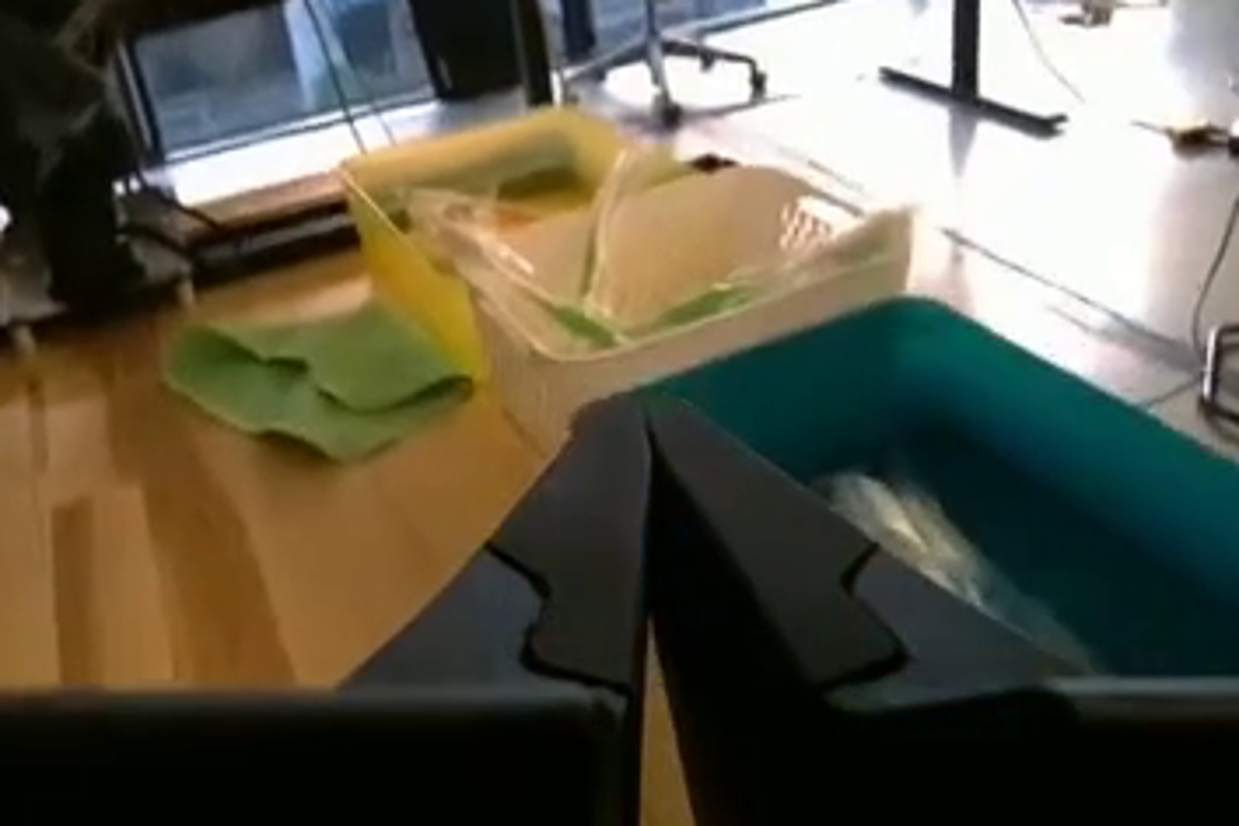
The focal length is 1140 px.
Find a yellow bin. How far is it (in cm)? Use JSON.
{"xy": [554, 141], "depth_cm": 87.8}
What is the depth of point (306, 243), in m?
0.824
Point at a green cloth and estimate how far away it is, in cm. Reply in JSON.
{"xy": [337, 383], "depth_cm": 63.5}
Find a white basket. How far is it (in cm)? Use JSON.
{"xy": [743, 211], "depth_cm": 64.1}
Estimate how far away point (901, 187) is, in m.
2.892
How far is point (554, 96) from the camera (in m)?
3.011
